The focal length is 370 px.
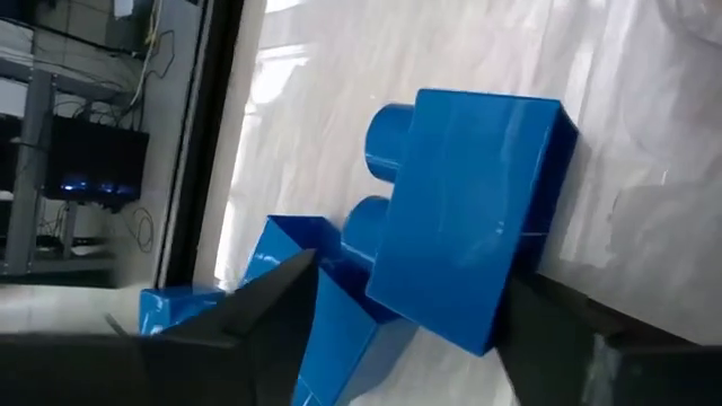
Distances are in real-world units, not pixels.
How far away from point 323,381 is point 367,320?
0.03 metres

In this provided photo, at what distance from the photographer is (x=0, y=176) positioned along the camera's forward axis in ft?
6.52

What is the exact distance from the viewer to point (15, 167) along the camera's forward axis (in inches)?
79.69

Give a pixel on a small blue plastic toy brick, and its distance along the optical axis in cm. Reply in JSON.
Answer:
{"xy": [463, 254], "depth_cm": 8.5}

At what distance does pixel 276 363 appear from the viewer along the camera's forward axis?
6.4 centimetres

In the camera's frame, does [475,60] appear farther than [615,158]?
Yes

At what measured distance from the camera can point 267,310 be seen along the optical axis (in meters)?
0.07

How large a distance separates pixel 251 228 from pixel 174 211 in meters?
0.06

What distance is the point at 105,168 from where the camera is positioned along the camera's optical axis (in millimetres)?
2252

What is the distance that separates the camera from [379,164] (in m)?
0.11

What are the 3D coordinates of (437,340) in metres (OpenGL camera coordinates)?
(0.027, -0.049, -0.133)

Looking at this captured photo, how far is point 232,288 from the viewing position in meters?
0.22

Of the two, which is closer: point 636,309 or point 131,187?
point 636,309

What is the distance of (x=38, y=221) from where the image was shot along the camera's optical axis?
7.409 feet

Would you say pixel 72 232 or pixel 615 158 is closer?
pixel 615 158

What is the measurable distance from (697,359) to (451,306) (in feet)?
0.16

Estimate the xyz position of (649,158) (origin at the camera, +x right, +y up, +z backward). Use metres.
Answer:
(0.076, 0.013, -0.097)

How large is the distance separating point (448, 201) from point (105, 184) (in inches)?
107.59
